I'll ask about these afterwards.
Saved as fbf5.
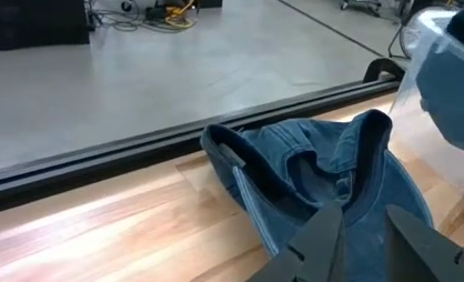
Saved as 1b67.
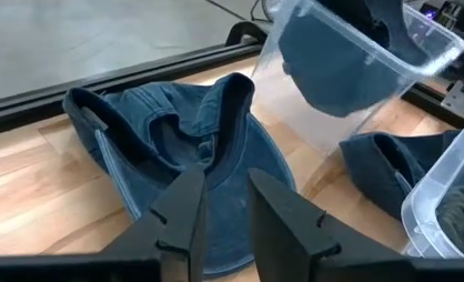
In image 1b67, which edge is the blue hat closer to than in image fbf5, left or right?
Left.
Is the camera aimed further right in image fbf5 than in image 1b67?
No.
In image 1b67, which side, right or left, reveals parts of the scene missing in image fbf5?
Right.
